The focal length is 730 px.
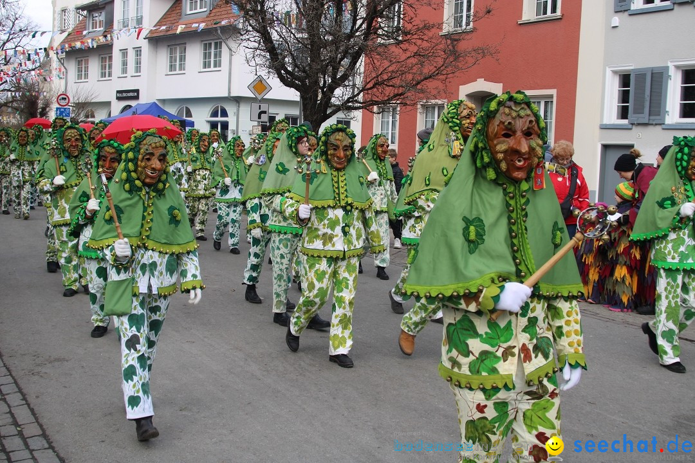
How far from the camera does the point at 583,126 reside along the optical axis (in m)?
17.7

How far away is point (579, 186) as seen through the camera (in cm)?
912

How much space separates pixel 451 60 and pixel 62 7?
134ft

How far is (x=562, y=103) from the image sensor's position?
18188mm

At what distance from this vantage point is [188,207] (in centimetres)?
1547

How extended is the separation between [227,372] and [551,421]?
140 inches

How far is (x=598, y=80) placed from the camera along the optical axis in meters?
17.3

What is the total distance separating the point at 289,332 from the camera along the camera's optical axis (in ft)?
22.7

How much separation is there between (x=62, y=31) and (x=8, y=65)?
12998 millimetres

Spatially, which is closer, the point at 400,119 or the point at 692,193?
the point at 692,193

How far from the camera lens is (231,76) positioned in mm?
33812

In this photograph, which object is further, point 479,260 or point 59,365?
point 59,365

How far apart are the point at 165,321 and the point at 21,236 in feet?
28.3

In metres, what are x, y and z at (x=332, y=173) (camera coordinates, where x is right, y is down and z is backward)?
(-0.13, -0.52, -6.52)

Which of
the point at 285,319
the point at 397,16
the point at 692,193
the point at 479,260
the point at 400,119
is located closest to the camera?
the point at 479,260

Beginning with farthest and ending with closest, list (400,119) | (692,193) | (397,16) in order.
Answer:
(400,119)
(397,16)
(692,193)

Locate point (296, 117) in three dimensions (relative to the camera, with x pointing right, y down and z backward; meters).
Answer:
(-2.46, -5.50, -35.28)

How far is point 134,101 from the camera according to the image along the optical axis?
40344 mm

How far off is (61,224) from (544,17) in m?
13.4

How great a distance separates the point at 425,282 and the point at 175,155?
1111cm

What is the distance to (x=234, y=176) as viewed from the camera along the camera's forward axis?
13.6m

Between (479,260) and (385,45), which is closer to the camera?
(479,260)

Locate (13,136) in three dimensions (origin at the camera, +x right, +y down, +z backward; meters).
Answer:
(-9.07, -2.57, -19.89)
